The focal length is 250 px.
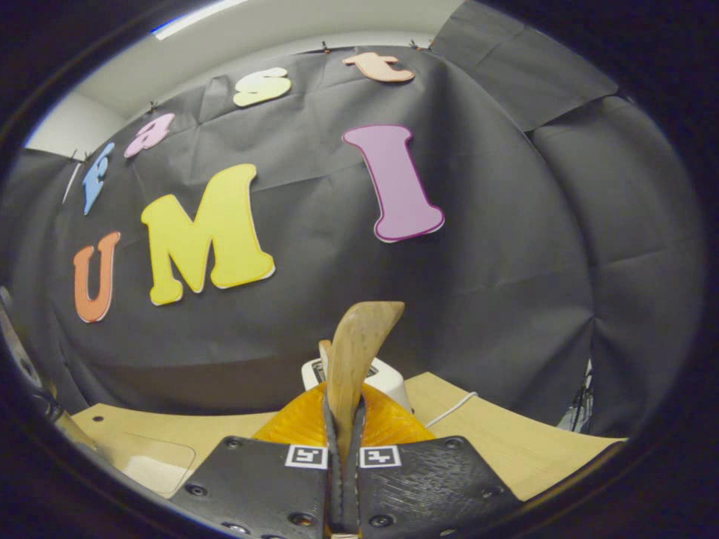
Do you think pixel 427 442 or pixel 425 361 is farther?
pixel 425 361

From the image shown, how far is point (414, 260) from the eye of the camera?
0.516m

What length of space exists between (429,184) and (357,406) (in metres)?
0.541

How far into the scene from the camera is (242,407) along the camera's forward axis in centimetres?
44.8

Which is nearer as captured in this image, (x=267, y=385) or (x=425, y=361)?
(x=267, y=385)

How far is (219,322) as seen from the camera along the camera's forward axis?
18.19 inches

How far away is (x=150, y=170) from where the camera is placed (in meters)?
0.505

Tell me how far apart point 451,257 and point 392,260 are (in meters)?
0.136

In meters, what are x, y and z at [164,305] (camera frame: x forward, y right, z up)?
(0.454, -0.470, -0.087)

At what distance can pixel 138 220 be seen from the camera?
1.571ft

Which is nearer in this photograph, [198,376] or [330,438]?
[330,438]

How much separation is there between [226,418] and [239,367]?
0.580 ft

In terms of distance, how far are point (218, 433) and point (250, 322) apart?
31.3 centimetres

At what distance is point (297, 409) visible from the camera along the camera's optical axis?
9.6cm

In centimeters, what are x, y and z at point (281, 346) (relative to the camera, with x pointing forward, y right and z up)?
(47.2, -16.2, -18.1)

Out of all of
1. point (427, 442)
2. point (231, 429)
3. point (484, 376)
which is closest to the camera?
point (427, 442)

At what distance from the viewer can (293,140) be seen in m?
0.532

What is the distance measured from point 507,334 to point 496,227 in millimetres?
285

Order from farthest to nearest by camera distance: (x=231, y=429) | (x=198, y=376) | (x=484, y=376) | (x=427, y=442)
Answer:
(x=484, y=376) > (x=198, y=376) > (x=231, y=429) > (x=427, y=442)

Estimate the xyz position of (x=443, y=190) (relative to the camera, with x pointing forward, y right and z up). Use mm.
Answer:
(525, 196, 210)

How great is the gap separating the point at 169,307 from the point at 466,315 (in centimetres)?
69.9

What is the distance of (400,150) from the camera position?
0.525 m

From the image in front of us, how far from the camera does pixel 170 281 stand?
0.463 meters
